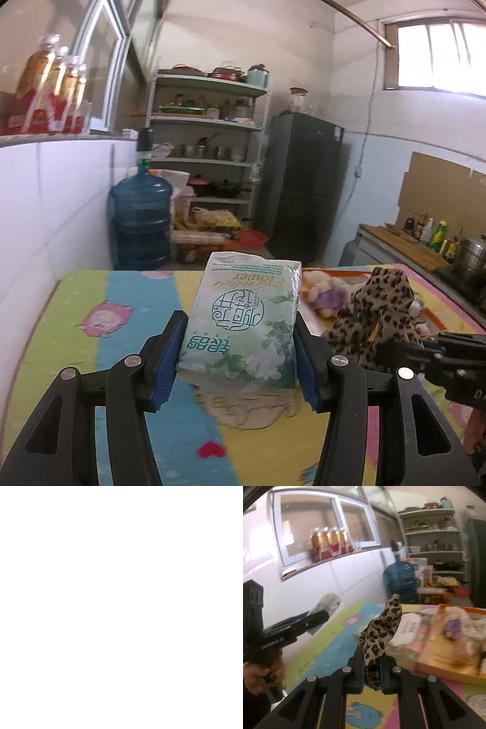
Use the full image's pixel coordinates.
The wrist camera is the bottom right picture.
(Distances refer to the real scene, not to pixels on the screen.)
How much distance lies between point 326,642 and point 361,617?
169mm

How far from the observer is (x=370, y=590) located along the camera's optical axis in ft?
2.725

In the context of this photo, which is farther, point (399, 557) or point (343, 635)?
point (399, 557)

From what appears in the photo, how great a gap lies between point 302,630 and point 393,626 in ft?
0.385

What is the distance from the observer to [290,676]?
0.857ft

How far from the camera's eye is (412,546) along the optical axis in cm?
160.8

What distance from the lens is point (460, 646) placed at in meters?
0.151

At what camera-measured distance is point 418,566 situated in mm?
1167

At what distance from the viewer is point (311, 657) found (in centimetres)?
32.5

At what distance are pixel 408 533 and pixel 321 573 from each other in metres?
1.693

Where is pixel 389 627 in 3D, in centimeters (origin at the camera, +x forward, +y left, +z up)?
(10.5, -2.4, -1.9)

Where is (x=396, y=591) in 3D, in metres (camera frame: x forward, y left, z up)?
(1.016, -0.291, 0.152)

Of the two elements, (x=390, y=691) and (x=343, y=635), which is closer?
(x=390, y=691)

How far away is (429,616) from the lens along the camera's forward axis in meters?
0.253

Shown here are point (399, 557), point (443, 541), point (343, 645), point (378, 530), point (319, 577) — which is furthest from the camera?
point (443, 541)

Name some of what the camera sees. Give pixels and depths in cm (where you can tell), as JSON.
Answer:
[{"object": "plush toy", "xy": [453, 622], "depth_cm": 21.8}, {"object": "leopard-print cloth", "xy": [381, 631], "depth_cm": 10.5}, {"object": "flat floral lid", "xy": [409, 633], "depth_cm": 21.1}, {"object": "orange-rimmed tray", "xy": [465, 676]}]

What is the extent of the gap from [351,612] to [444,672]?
444 mm

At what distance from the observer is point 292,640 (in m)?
0.112
